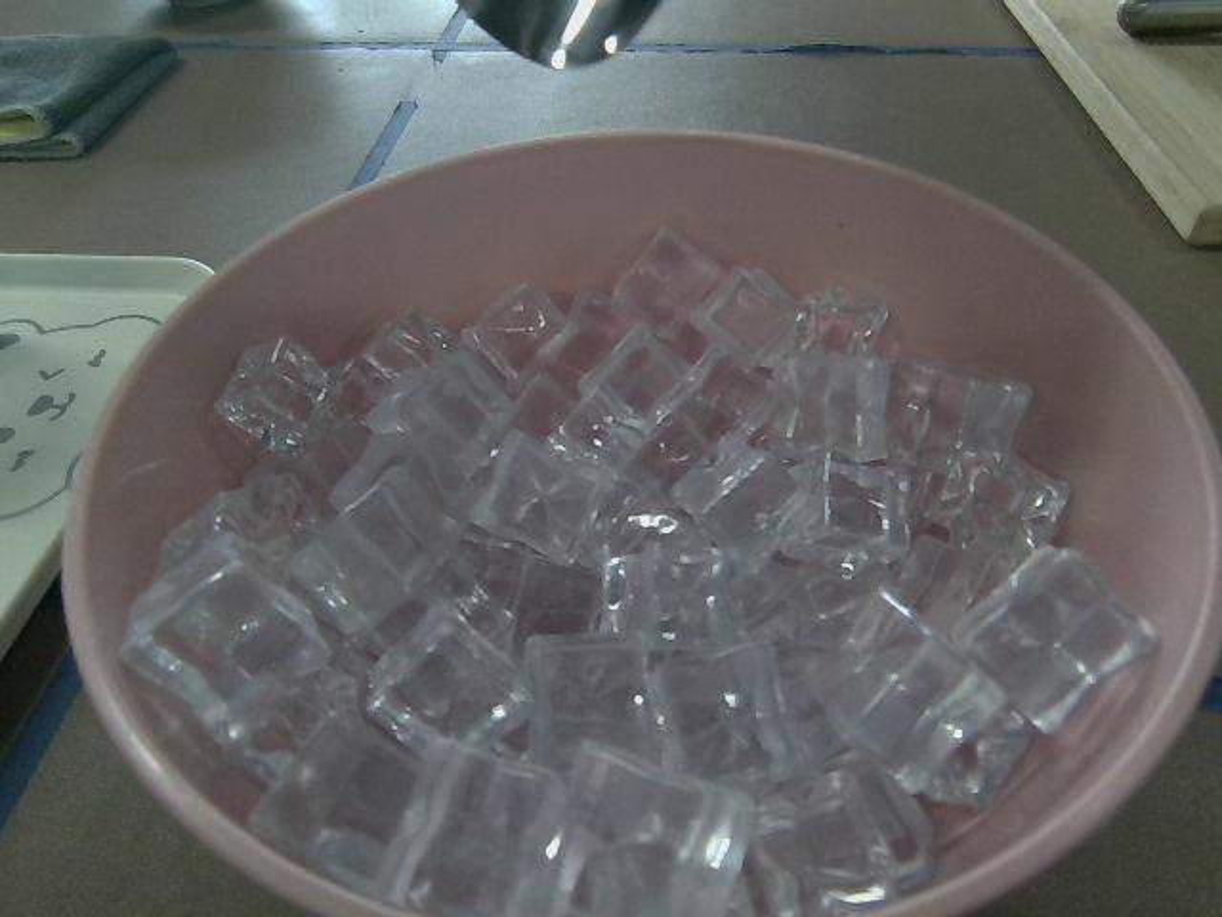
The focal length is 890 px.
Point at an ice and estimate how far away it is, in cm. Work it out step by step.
Position in the image: (1051, 631)
Endpoints: (1002, 684), (1107, 586)
Span in pixels = √((1107 − 1002)² + (684 − 586)²) = 144 px
True span ≈ 2.4 cm
Depth = focal length × true span / span in pixels = 890 × 2.4 / 144 = 14.8 cm
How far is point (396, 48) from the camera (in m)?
0.526
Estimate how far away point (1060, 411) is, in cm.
19.1
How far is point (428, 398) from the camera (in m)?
0.214
